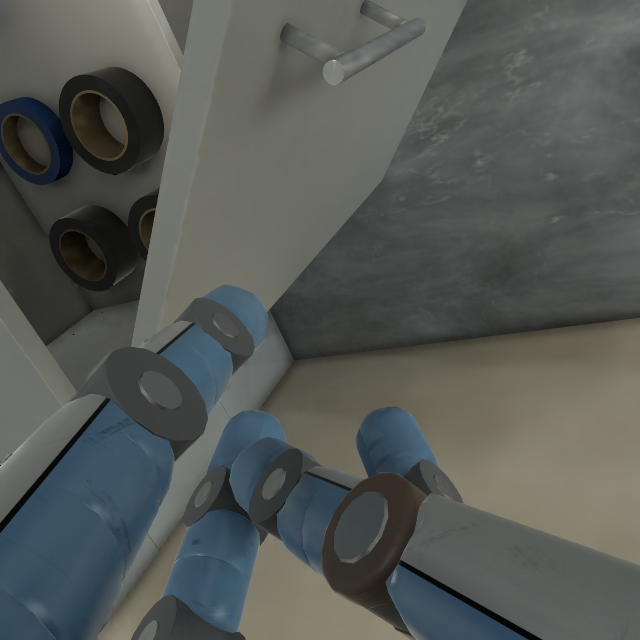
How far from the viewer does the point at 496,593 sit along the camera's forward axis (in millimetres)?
68

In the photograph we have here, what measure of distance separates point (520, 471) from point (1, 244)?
0.830 m

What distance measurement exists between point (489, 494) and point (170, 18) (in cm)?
94.5

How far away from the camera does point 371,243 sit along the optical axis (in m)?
1.189

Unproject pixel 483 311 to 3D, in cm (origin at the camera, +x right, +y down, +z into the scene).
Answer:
(33.7, -1.8, 117.4)

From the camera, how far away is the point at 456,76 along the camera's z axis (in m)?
0.957

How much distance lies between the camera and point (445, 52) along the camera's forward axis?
3.097 feet

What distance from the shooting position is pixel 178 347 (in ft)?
0.385

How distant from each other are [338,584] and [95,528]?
0.042 metres

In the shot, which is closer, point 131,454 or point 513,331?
point 131,454

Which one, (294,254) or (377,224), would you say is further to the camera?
(377,224)

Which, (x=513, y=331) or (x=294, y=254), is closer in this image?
(x=294, y=254)

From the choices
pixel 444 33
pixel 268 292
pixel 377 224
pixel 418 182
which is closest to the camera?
pixel 268 292

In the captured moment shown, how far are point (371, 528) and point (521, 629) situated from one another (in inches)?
1.33

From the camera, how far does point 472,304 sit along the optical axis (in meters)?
1.175

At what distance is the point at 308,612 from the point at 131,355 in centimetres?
78.1

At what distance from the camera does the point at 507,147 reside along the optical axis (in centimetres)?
98.6

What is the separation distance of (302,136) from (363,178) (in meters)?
0.394

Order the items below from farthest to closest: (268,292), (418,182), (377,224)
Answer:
1. (377,224)
2. (418,182)
3. (268,292)

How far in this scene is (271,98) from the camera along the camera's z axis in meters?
0.329

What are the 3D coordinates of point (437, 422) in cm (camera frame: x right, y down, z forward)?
(21.1, 18.4, 102.0)

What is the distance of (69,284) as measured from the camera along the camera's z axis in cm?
90.9

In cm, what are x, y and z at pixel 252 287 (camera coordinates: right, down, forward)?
(-6.3, -3.1, 53.5)
